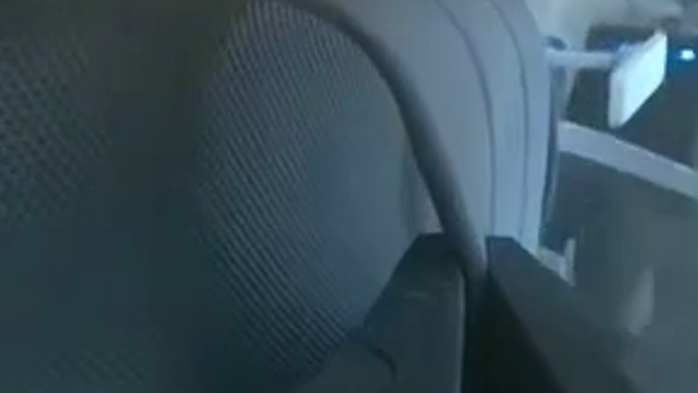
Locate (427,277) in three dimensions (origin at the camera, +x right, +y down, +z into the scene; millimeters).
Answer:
(9, 9, 92)

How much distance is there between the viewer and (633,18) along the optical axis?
307.5 centimetres

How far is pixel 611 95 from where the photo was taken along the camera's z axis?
1.376m

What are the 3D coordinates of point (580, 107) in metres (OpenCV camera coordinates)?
(0.432, -0.165, 1.448)

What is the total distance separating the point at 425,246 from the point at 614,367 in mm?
36

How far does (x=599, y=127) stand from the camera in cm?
142.7

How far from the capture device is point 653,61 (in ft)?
4.686

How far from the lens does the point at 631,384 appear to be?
6.7 cm

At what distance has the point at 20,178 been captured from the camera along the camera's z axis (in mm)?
123

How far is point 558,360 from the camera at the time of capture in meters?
0.072

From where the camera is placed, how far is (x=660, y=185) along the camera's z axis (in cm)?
122.7

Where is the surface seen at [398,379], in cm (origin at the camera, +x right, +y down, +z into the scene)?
(0.4, 1.6, 6.8)

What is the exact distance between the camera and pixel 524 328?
78mm
